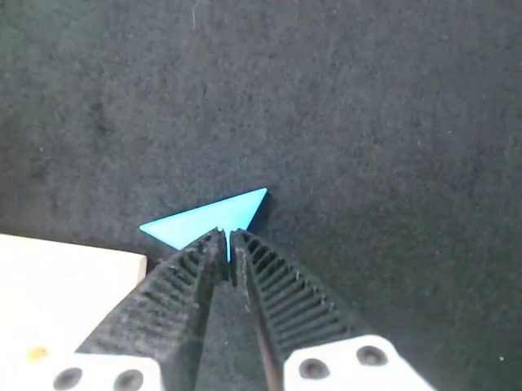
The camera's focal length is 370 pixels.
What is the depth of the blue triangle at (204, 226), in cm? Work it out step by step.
Real size ~ 4.2 cm
Edges: (159, 241), (268, 207)
Size in the image = sqrt((268 - 159)**2 + (241 - 207)**2) = 114 px
Depth = focal length * real size / size in the image = 370 * 4.2 / 114 = 13.6 cm
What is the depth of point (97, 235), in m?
0.143
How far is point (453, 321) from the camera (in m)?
0.138
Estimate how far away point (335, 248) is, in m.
0.139
